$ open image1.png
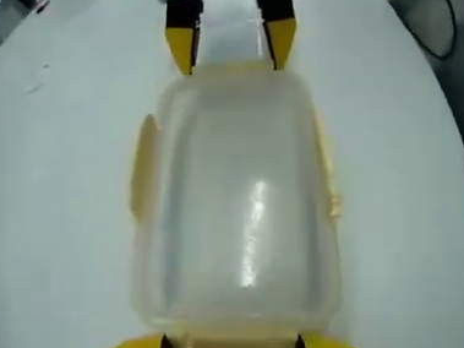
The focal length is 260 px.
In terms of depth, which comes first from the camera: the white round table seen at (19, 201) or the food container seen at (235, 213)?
The food container

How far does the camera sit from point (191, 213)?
18.3cm

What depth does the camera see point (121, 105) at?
25.6cm

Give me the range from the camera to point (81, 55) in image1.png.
33.4cm

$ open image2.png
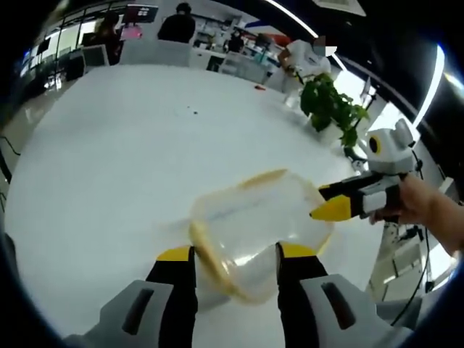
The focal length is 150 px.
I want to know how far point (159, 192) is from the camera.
19.1cm

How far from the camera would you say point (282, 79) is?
121.5cm

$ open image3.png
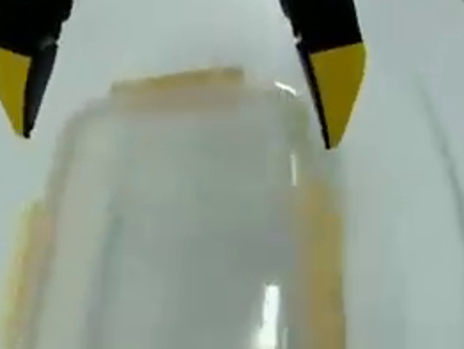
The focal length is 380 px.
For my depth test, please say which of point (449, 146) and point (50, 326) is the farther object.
Point (449, 146)

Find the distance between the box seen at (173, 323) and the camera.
17.2cm

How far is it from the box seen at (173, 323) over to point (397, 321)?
11.2cm

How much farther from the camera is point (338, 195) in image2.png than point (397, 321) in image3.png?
4.1cm

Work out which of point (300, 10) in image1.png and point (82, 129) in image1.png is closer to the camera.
Point (82, 129) in image1.png

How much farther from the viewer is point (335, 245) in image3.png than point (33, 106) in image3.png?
4.0cm

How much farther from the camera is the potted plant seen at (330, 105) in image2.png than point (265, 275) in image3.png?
31.4cm

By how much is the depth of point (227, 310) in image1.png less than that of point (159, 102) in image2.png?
19.3cm

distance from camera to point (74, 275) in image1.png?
18.0cm

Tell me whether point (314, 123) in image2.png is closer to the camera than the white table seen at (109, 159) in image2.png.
No

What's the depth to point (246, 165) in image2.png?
29.5cm

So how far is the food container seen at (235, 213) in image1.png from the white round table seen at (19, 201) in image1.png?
25.4cm

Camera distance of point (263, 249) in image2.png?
19.2cm

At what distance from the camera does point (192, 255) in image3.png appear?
19.1cm

